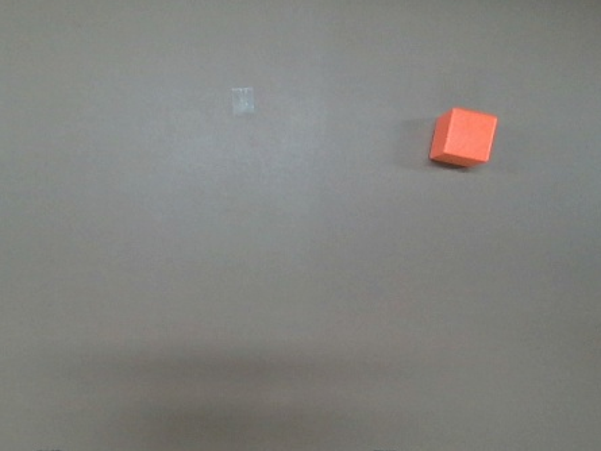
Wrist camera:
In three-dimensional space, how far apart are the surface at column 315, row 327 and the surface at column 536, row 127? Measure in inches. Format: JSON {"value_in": 13.5}
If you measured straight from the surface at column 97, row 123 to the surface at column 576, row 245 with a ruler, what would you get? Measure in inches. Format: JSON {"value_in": 22.4}
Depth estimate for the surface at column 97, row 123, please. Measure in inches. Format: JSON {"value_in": 23.0}
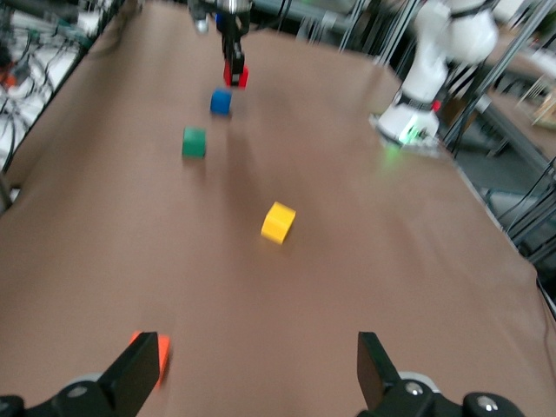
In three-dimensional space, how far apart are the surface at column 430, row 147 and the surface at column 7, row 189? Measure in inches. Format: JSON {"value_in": 46.1}
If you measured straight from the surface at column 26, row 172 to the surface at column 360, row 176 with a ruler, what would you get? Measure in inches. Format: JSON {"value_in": 30.3}
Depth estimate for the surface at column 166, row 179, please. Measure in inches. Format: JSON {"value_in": 28.9}
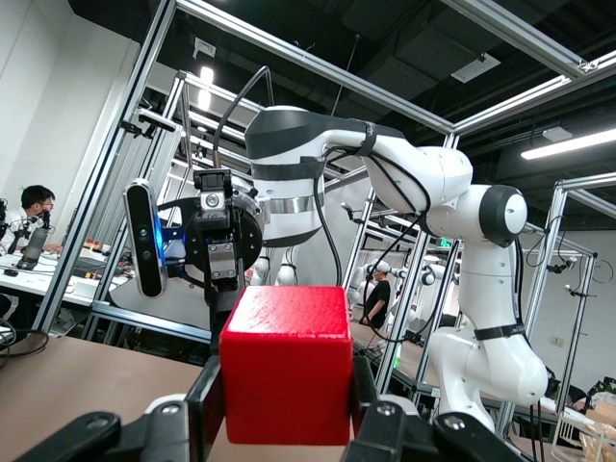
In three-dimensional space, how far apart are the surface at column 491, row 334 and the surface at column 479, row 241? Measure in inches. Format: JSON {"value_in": 7.1}
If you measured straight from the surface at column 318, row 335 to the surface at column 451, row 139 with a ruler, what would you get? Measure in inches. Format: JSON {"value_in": 59.9}
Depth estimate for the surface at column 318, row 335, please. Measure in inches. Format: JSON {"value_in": 5.4}
